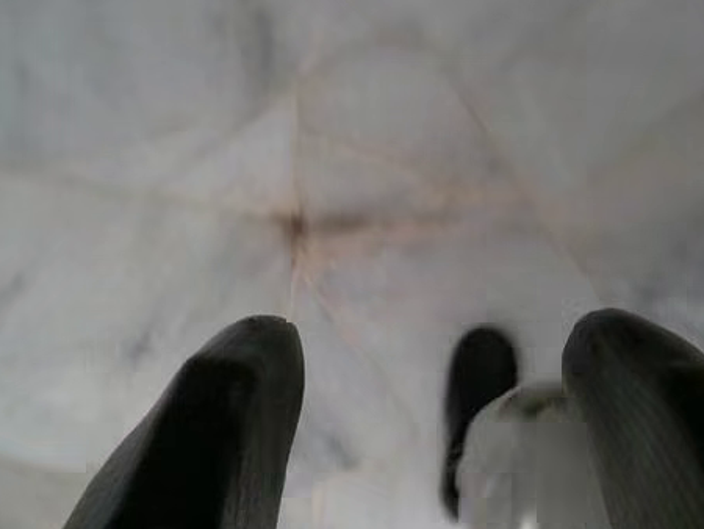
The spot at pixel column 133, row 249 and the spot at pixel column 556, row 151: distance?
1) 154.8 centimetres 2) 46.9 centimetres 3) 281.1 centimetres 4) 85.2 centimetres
2)
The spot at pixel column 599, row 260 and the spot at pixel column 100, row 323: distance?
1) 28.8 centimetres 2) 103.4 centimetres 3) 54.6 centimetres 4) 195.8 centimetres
3)
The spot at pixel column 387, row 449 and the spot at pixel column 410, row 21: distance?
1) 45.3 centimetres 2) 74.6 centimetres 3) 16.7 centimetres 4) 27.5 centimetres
1)
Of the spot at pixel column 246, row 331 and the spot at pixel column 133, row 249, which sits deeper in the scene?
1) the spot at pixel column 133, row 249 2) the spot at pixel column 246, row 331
1)
